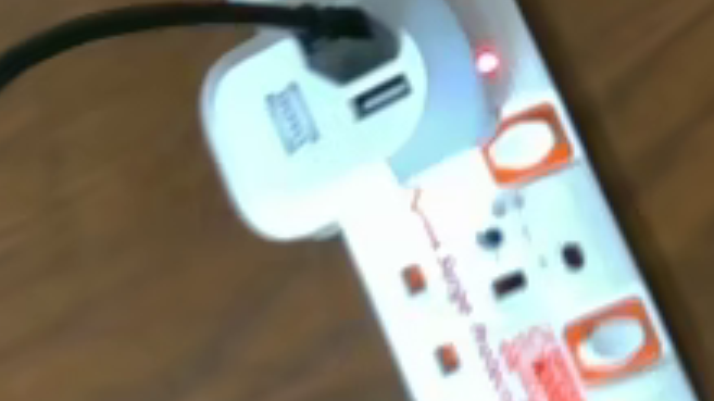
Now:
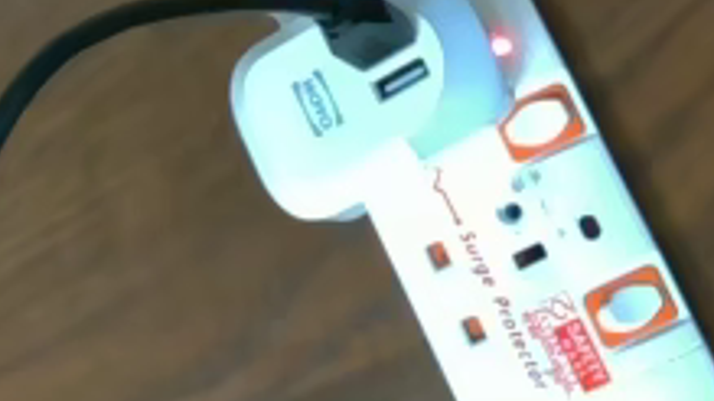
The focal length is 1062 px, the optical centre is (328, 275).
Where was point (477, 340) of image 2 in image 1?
[451, 369]
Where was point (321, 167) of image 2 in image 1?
[293, 185]
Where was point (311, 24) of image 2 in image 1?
[287, 36]
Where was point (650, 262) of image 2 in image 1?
[634, 295]
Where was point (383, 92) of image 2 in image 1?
[361, 109]
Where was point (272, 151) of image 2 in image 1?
[242, 166]
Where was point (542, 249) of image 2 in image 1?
[523, 277]
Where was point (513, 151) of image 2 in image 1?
[496, 174]
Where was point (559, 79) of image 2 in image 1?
[546, 100]
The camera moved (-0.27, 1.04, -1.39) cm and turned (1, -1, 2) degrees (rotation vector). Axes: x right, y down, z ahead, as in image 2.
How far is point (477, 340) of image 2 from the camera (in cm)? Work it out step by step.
In image 1: (451, 369)
Lens distortion: small
Without the rotation = (451, 369) rotated by (-1, 1, -2) degrees = (474, 383)
Parallax in y = 383 - 340 = 43 px
Pixels from centre = 383 - 275 = 108 px
Depth = (focal length × move down - pixels from centre × move ahead) / parallax = (1062 × 1.04 - 108 × (-1.39)) / 43 = (1104.48 - (-150.12)) / 43 = 1254.6 / 43 = 29.2 cm
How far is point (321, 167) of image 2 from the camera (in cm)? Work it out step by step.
In image 1: (293, 185)
Lens distortion: small
Without the rotation = (293, 185) rotated by (-1, 1, -2) degrees = (309, 205)
Parallax in y = 205 - 167 = 38 px
Pixels from centre = 205 - 275 = -70 px
Depth = (focal length × move down - pixels from centre × move ahead) / parallax = (1062 × 1.04 - (-70) × (-1.39)) / 38 = (1104.48 - 97.3) / 38 = 1007.18 / 38 = 26.5 cm
